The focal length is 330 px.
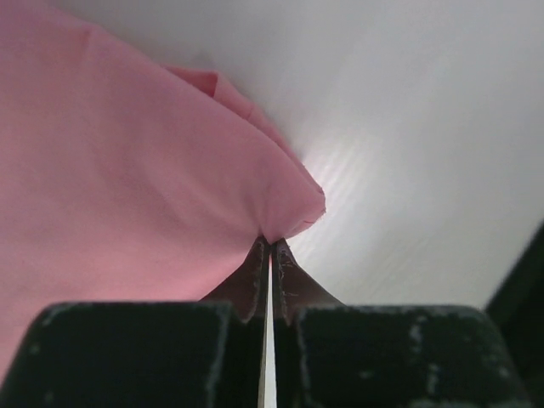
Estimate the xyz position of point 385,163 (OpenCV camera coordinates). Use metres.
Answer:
(0.054, -0.021, 0.161)

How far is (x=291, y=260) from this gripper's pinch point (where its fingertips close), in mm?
35

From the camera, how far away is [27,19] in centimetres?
12.1

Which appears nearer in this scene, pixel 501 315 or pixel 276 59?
pixel 276 59

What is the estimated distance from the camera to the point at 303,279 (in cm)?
9.7

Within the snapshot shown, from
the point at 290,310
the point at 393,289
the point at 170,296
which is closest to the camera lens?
the point at 290,310

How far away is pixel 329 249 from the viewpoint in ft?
0.589

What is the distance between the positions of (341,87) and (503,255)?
0.464 ft

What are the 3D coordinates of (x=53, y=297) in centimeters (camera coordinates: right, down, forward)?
(-11.5, 4.7, 17.1)

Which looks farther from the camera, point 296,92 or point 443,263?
point 443,263

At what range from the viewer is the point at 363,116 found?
0.491 feet

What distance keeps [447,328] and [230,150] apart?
0.399ft

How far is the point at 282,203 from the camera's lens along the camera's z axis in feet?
0.493

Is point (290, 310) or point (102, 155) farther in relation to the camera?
point (102, 155)

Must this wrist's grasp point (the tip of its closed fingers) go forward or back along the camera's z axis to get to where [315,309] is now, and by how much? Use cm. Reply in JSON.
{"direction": "back", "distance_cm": 11.5}

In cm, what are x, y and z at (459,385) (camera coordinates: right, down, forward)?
(1.7, 1.6, 3.0)

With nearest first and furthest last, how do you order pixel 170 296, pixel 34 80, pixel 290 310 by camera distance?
pixel 290 310
pixel 34 80
pixel 170 296

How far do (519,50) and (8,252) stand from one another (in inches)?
9.91

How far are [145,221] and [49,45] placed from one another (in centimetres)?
7.9

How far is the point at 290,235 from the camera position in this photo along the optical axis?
0.155 m

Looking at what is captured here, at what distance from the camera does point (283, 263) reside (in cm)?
11.1

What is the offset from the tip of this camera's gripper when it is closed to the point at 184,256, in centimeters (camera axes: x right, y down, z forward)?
(-4.2, 0.7, 1.4)

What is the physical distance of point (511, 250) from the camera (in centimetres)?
19.2

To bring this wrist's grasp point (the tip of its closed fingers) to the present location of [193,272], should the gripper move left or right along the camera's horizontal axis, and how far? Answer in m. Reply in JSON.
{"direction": "left", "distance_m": 0.039}

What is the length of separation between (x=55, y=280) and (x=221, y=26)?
0.477 ft

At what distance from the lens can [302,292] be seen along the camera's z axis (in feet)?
0.285

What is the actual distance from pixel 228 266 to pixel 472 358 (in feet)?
0.464
